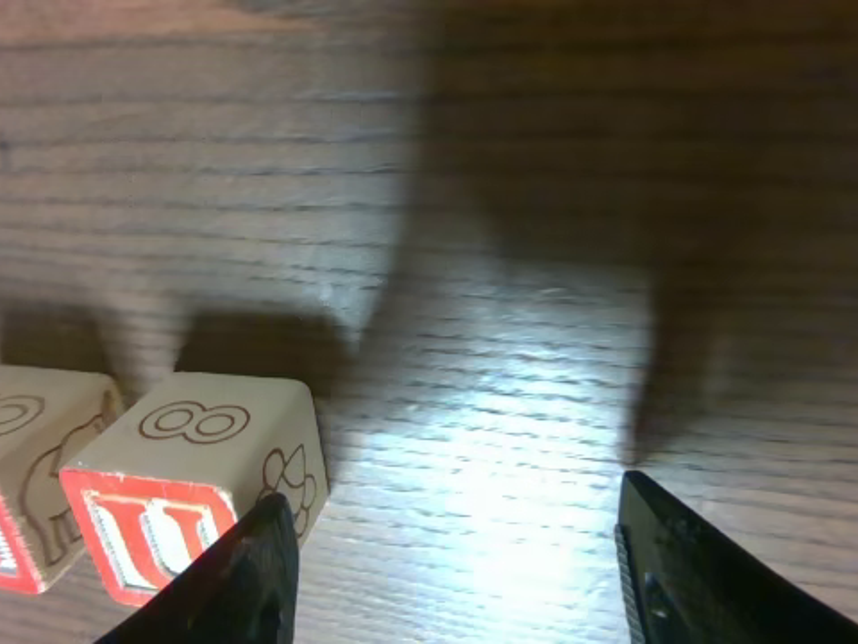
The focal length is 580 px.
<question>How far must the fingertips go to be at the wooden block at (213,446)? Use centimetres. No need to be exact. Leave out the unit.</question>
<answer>4</answer>
